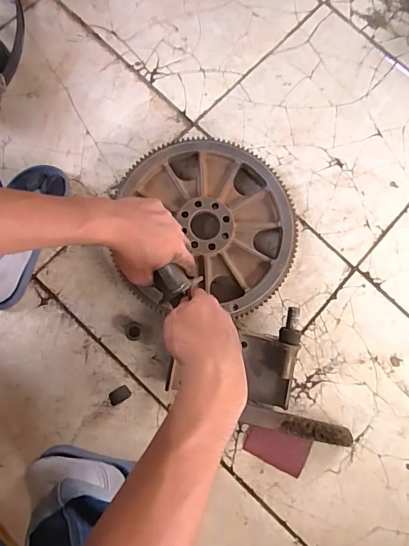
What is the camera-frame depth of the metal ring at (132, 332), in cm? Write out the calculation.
Edge pixels: (133, 321), (133, 341)
True size parallel to the image plane ≈ 3.3 cm
Apparent size = 341 - 321 = 20 px
Focal length ≈ 390 px
Distance = focal length * true size / apparent size = 390 * 3.3 / 20 = 64.3 cm
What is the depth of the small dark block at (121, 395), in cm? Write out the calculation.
Edge pixels: (109, 402), (130, 389)
True size parallel to the image plane ≈ 3.9 cm
Apparent size = sqrt((130 - 109)^2 + (402 - 389)^2) = 25 px
Distance = focal length * true size / apparent size = 390 * 3.9 / 25 = 60.8 cm
